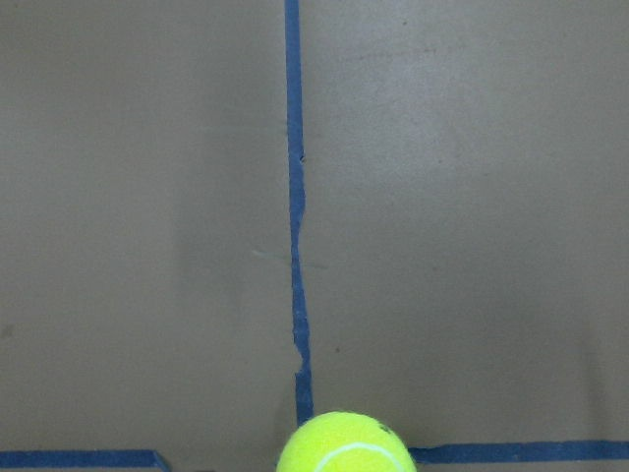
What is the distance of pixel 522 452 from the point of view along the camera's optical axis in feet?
0.80

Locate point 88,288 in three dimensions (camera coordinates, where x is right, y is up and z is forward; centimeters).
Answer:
(-14.7, -3.5, 29.4)

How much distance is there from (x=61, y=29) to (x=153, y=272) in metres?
0.20

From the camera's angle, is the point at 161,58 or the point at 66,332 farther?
the point at 161,58

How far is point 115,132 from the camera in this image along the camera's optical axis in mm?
313

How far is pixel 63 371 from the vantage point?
0.936 ft

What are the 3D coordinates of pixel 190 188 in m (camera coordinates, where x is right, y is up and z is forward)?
(-0.082, 0.030, 0.298)

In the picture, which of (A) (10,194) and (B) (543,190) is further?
(A) (10,194)

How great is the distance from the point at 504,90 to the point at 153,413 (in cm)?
29.3

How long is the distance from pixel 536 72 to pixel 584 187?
0.08 meters

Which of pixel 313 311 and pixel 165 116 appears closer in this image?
pixel 313 311

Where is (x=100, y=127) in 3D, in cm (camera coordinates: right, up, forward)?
(-14.9, 7.4, 31.5)

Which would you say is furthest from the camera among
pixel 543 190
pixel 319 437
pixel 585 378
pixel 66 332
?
pixel 66 332

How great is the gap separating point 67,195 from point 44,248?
0.04 m

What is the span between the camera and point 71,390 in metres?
0.28

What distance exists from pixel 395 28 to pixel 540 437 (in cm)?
26.2

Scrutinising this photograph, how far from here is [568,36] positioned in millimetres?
286

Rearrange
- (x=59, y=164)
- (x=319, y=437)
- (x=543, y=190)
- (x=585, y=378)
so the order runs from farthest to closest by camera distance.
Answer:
1. (x=59, y=164)
2. (x=543, y=190)
3. (x=585, y=378)
4. (x=319, y=437)

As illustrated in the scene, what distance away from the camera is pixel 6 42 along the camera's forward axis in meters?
0.34

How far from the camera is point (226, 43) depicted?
1.034 ft

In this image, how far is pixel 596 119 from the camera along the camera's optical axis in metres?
0.27

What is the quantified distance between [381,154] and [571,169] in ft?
0.37

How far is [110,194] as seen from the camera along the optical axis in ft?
1.00
